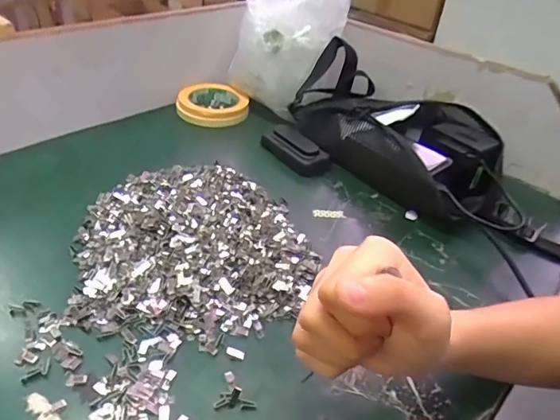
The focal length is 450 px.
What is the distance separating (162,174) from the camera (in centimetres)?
53.2

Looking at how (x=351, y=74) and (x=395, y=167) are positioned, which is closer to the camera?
(x=395, y=167)

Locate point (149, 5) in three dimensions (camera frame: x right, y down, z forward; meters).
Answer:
(-0.719, -1.132, 2.477)

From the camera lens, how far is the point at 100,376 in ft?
1.076

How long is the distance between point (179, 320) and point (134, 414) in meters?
0.083

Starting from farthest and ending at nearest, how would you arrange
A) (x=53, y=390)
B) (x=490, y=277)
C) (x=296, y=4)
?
(x=296, y=4) > (x=490, y=277) > (x=53, y=390)

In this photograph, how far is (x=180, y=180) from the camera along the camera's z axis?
518 mm

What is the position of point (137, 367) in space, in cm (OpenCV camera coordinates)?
(-10.7, 11.8, 33.6)

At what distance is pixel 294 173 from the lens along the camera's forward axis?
1.909 ft

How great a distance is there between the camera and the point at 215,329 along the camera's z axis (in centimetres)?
37.1

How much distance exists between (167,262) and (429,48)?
0.482 m

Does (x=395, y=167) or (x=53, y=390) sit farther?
(x=395, y=167)

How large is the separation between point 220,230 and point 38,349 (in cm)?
18.5

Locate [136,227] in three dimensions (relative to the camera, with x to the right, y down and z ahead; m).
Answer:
(-0.141, 0.017, 0.439)

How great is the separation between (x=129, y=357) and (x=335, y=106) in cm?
41.2

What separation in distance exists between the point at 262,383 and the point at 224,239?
149 mm

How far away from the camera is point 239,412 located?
0.317 metres

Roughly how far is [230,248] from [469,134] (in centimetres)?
32.4

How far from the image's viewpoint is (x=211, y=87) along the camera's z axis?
2.381ft

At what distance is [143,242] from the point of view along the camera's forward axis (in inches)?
16.80

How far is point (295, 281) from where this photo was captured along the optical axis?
41.4cm

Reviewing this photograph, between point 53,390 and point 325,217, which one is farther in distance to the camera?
point 325,217

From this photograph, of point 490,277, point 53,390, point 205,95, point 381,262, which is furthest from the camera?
point 205,95
